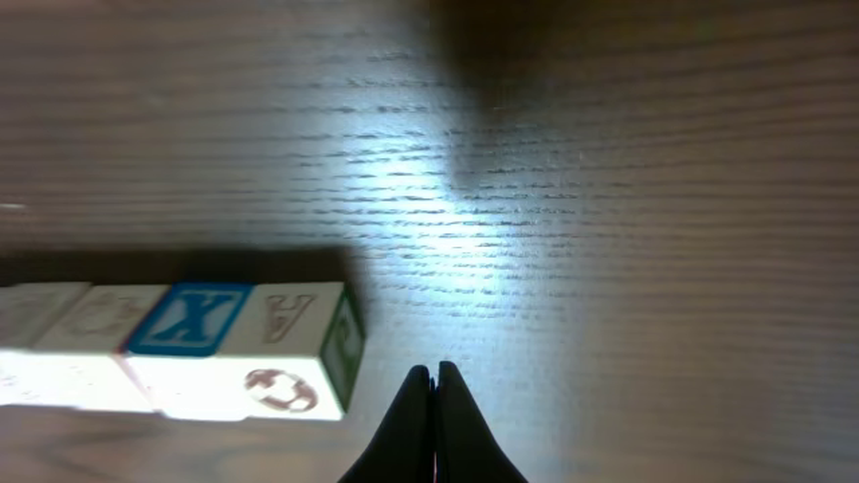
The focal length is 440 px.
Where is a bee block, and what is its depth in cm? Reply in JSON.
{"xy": [78, 348], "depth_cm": 12.4}
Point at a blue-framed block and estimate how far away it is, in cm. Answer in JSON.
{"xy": [183, 329], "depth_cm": 12.5}
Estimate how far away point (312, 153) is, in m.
0.110
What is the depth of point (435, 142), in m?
0.105
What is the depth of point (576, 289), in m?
0.126
